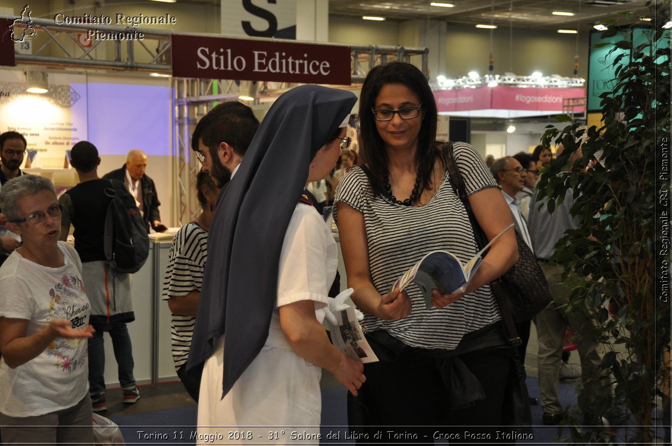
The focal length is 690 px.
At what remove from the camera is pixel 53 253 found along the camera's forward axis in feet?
7.65

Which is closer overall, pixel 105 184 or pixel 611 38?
pixel 611 38

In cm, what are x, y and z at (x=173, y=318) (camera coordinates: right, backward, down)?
(-58, -247, 34)

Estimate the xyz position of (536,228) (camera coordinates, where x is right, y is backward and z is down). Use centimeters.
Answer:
(131, -447, 3)

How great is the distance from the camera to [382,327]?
1.96 meters

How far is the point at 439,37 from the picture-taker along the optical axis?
15.1 metres

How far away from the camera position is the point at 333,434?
154 inches

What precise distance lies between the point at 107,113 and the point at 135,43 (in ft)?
3.95

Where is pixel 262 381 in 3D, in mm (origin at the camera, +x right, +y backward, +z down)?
(-158, -1483, 342)

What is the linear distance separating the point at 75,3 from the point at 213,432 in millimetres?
7613

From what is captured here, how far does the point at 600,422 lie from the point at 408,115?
115cm

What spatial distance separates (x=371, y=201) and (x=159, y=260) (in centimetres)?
378

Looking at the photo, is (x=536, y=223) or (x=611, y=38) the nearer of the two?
(x=611, y=38)

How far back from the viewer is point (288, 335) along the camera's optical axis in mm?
1433

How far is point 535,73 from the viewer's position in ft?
50.2

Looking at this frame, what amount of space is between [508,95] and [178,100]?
6196 mm

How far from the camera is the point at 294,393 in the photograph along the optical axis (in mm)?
1495

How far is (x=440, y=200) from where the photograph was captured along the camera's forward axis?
1975mm

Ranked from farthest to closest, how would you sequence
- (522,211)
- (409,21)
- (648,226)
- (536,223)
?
(409,21) → (522,211) → (536,223) → (648,226)

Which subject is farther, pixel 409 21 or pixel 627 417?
pixel 409 21

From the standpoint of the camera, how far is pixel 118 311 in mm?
4719

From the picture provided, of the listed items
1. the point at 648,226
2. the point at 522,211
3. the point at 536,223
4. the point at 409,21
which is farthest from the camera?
the point at 409,21

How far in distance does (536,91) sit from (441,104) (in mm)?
1859
